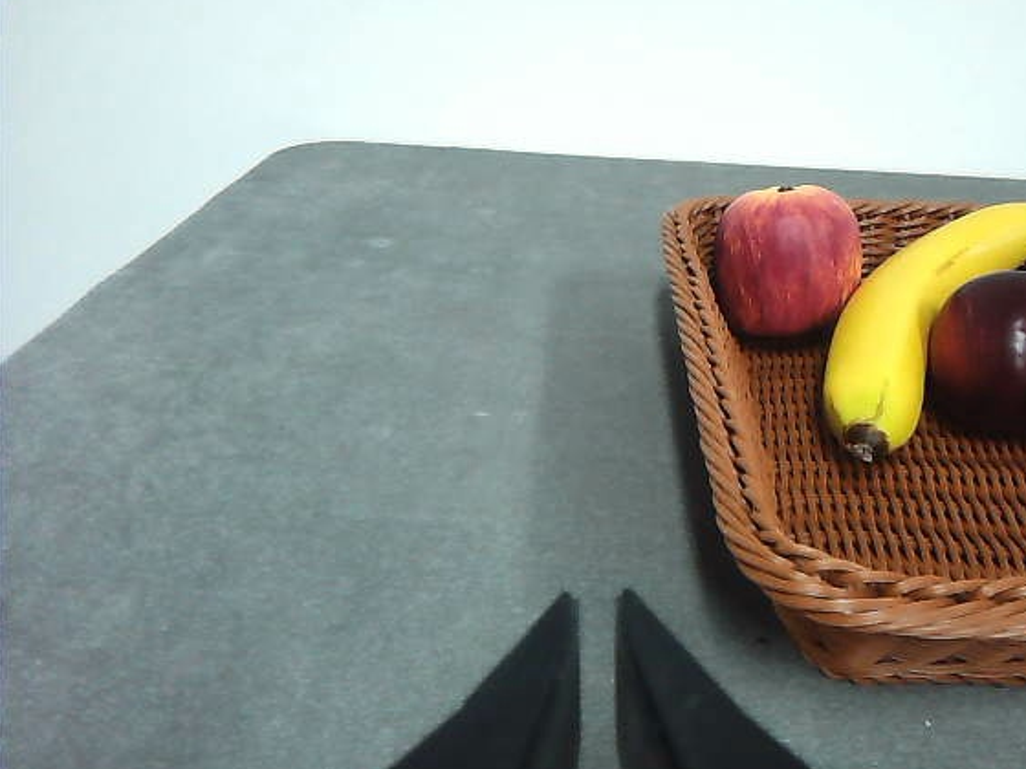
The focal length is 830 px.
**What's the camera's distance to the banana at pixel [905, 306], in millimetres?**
361

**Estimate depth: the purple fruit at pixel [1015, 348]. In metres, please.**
0.32

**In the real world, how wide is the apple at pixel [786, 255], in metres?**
0.07

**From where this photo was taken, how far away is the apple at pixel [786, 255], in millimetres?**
372

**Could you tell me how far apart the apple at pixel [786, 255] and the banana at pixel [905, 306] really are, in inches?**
2

